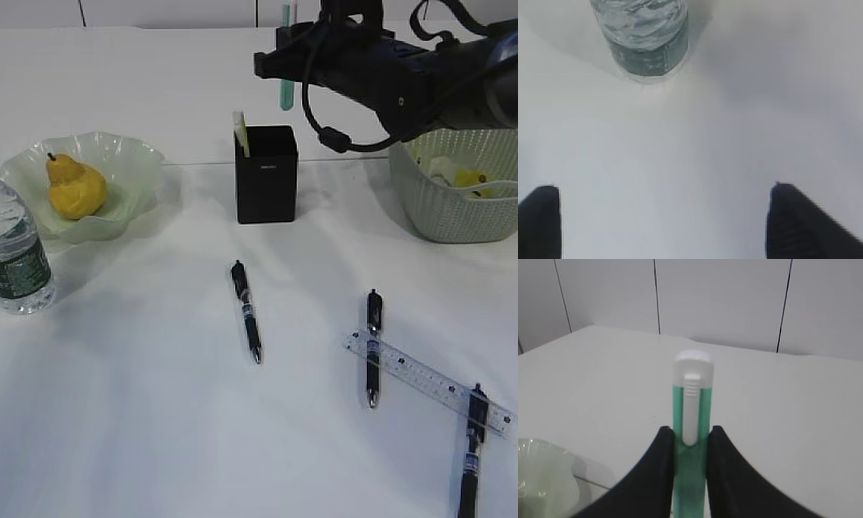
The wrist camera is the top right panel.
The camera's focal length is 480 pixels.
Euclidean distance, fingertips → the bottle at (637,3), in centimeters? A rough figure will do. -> 16
